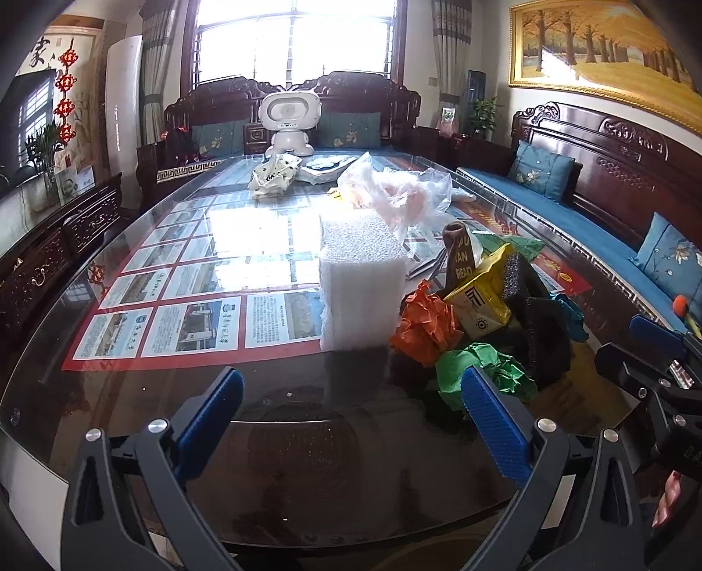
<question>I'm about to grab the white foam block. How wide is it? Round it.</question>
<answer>Around 5 cm</answer>
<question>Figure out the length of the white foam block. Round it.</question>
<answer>Around 11 cm</answer>
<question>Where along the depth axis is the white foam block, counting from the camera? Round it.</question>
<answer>Around 16 cm</answer>
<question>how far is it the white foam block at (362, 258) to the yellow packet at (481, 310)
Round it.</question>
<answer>Around 11 cm</answer>
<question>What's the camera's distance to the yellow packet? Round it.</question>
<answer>Around 20 cm</answer>
